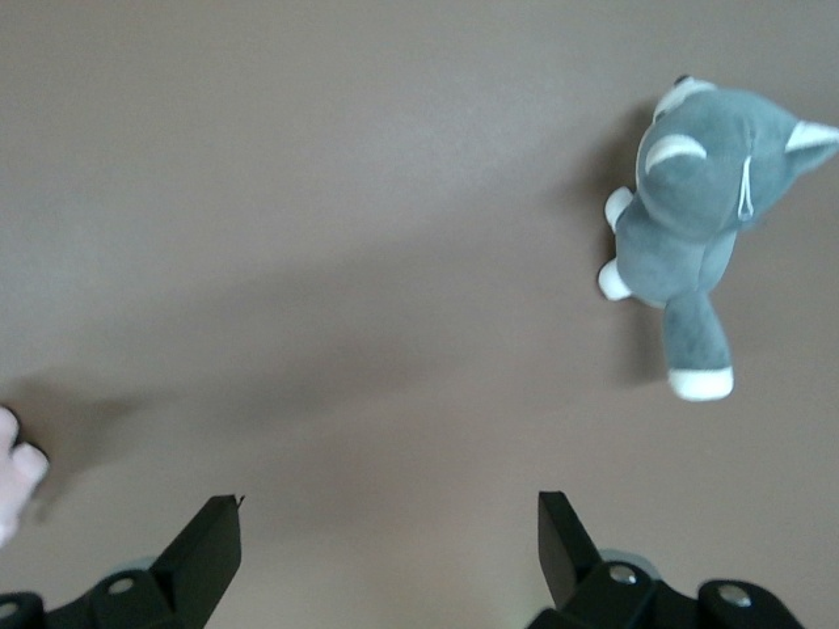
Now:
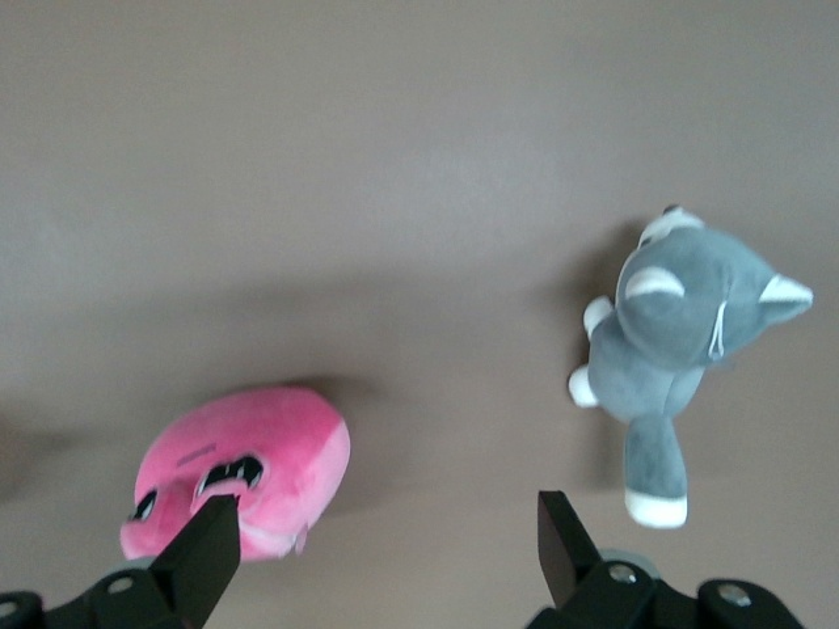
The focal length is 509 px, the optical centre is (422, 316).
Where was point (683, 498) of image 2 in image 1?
[728, 367]
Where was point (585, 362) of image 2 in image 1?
[612, 256]
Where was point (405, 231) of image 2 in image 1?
[415, 150]
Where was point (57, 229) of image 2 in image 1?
[80, 204]
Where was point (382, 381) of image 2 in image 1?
[415, 305]
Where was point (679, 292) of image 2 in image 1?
[701, 154]
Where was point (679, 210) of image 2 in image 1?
[690, 79]
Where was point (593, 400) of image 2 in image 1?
[625, 291]
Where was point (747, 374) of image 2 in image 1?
[779, 244]
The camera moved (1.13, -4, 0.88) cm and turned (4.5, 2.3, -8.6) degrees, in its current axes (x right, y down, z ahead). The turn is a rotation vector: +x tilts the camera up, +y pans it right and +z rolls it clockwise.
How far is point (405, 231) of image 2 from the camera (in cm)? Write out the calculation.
Match in image 1: (415, 150)
Lens distortion: small
Corrected for the turn = (415, 150) rotated by (-4.5, -2.3, 8.6) degrees = (416, 192)
Parallax in y = 192 − 231 = -39 px
Pixels from centre = 192 − 316 = -124 px
Depth = (focal length × move down − pixels from centre × move ahead) ÷ parallax = (509 × (-4) − (-124) × 0.88) ÷ (-39) = (-2036 − (-109.12)) ÷ (-39) = -1926.88 ÷ (-39) = 49.4 cm
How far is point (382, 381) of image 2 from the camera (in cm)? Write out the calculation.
Match in image 1: (415, 305)
Lens distortion: small
Corrected for the turn = (415, 305) rotated by (-4.5, -2.3, 8.6) degrees = (393, 342)
Parallax in y = 342 − 381 = -39 px
Pixels from centre = 342 − 316 = 26 px
Depth = (focal length × move down − pixels from centre × move ahead) ÷ parallax = (509 × (-4) − 26 × 0.88) ÷ (-39) = (-2036 − 22.88) ÷ (-39) = -2058.88 ÷ (-39) = 52.8 cm
